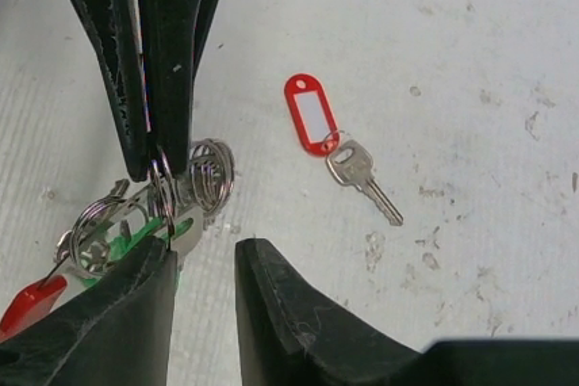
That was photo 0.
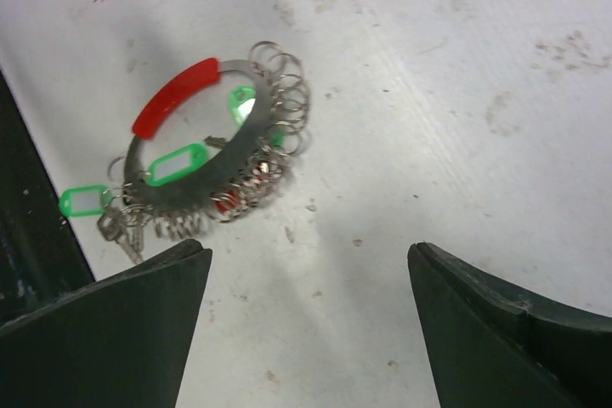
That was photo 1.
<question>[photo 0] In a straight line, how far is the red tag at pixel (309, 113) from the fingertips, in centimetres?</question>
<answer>That's about 19.1 centimeters.</answer>
